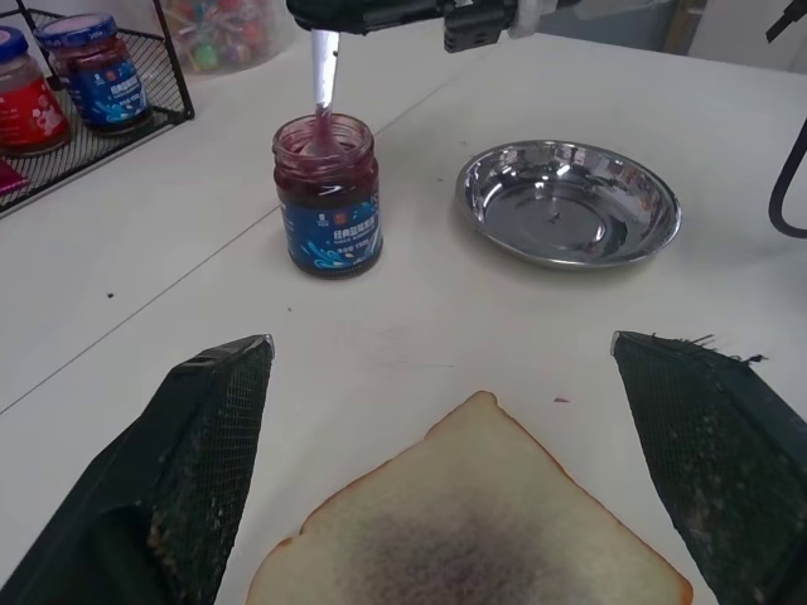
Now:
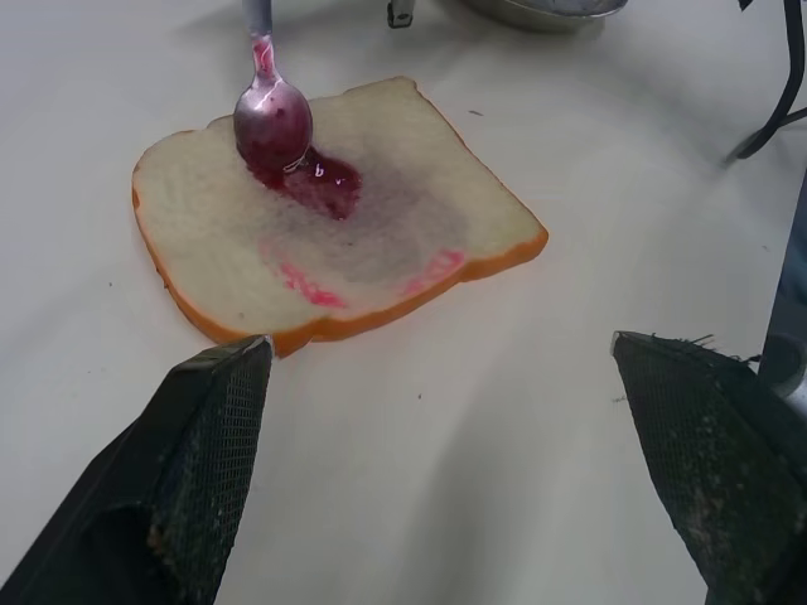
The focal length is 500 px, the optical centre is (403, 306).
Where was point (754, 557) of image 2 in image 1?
on the gripper
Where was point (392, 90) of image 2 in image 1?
[475, 416]
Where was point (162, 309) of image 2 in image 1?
out of view
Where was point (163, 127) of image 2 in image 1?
[263, 524]
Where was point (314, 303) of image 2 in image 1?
out of view
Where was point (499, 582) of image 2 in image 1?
out of view
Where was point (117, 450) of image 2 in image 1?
on the gripper
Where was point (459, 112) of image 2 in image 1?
[547, 411]
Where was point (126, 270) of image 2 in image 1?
out of view
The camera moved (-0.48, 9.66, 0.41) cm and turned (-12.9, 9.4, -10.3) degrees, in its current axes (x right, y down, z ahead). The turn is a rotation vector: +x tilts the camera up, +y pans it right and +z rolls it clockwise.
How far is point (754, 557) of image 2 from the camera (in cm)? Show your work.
Match in image 1: it moves with the camera, so can't triangulate
Depth by eye ≈ 6.3 cm
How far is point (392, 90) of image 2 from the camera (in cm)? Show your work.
Match in image 1: (475, 416)
Lens distortion: small
With the camera's turn undone = (475, 416) rotated by (12.9, -9.4, 10.3) degrees = (382, 305)
Disparity in y = 305 - 90 = 215 px
Pixels from centre = 305 - 306 = -1 px
Depth = (focal length * move down - pixels from centre * move ahead) / disparity = (500 * 9.66 - (-1) * 0.41) / 215 = (4830 - (-0.41)) / 215 = 4830.41 / 215 = 22.5 cm
